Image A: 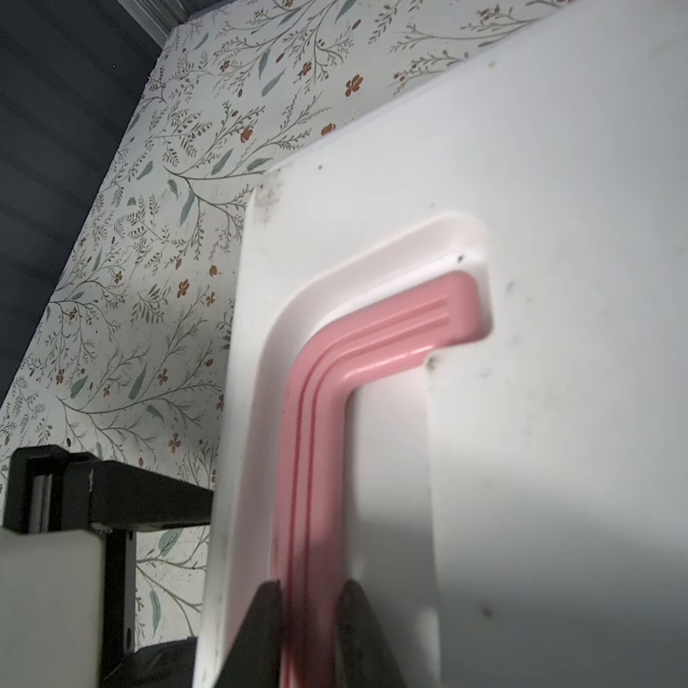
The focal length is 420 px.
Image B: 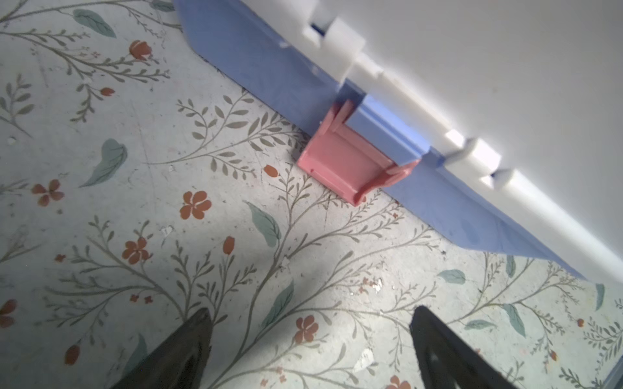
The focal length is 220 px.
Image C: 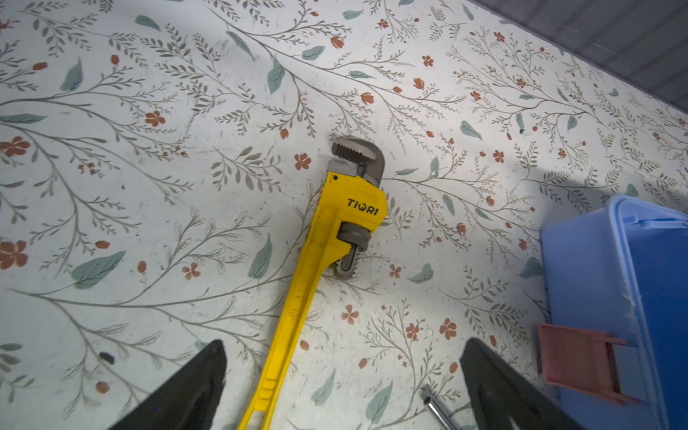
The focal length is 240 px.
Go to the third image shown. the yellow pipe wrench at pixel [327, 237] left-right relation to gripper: Left.
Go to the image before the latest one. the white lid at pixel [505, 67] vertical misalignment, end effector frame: Up 90 millimeters.
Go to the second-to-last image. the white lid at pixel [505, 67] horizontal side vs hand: Right.
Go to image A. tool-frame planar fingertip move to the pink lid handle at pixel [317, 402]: Right 3 millimeters, up 32 millimeters.
